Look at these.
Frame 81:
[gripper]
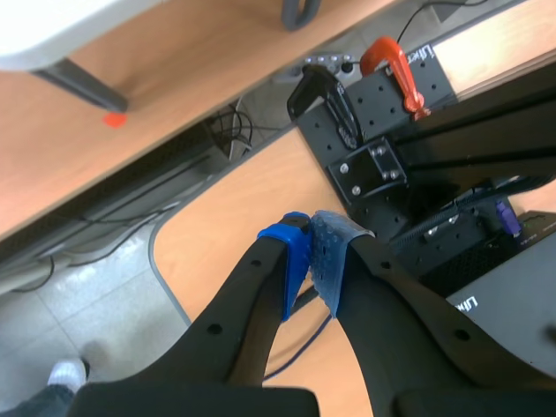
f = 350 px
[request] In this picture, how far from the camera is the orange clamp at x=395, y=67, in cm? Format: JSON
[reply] {"result_cm": 40.9}
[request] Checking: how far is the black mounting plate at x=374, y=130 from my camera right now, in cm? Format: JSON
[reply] {"result_cm": 41.9}
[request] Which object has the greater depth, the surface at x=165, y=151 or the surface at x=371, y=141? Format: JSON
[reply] {"result": "surface at x=165, y=151"}
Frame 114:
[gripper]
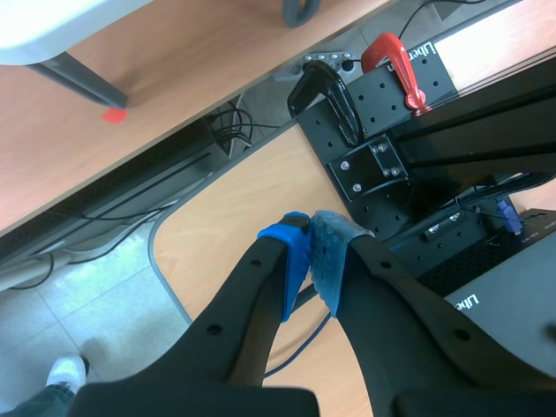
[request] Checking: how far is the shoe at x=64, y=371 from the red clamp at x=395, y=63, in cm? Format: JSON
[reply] {"result_cm": 120.9}
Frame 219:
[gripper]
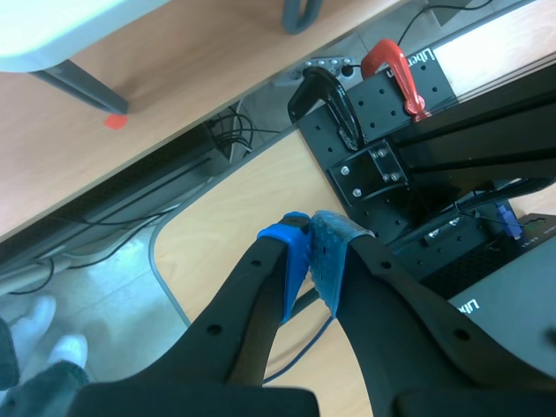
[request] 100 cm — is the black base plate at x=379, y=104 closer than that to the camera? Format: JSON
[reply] {"result": true}
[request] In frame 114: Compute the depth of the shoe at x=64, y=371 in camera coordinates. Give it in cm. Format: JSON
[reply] {"result_cm": 103.7}
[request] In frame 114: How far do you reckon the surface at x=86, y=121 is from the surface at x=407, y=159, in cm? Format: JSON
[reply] {"result_cm": 37.3}
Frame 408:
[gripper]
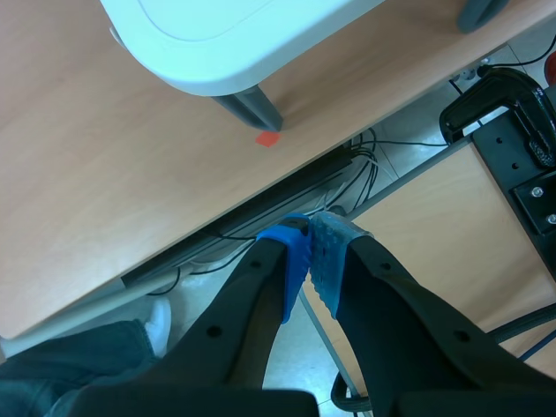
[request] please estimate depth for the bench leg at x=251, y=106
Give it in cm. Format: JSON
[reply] {"result_cm": 29.4}
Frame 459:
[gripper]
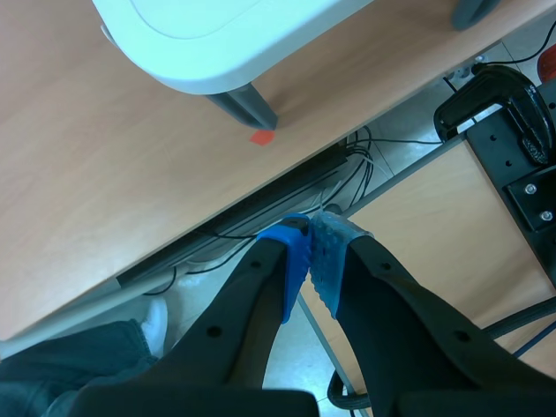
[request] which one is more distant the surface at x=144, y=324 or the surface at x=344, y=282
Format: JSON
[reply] {"result": "surface at x=144, y=324"}
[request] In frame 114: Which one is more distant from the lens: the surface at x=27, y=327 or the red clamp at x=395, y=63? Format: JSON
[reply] {"result": "surface at x=27, y=327"}
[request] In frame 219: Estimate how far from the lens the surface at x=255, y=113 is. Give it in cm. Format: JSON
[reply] {"result_cm": 106.8}
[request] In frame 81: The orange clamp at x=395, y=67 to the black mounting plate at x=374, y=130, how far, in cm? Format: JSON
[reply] {"result_cm": 7.6}
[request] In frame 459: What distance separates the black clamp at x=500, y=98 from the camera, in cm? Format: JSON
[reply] {"result_cm": 34.9}
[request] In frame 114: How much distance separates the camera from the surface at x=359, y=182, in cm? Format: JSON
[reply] {"result_cm": 41.6}
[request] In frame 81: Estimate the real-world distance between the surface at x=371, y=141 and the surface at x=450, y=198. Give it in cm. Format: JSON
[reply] {"result_cm": 10.6}
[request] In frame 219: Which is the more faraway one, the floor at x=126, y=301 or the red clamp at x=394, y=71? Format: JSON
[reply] {"result": "floor"}
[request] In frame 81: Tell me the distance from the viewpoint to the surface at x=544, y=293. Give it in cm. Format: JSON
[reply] {"result_cm": 36.1}
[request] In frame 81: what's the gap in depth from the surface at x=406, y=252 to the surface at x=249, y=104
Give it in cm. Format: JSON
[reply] {"result_cm": 63.3}
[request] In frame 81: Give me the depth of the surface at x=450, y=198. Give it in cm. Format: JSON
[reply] {"result_cm": 37.7}
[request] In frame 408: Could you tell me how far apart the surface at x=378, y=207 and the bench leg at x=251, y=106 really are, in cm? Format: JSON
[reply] {"result_cm": 18.0}
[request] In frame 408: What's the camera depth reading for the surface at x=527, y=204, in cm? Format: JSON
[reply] {"result_cm": 34.0}
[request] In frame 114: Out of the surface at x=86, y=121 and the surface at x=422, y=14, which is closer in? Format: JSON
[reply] {"result": "surface at x=86, y=121"}
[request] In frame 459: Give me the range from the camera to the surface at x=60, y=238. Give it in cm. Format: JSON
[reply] {"result_cm": 46.7}
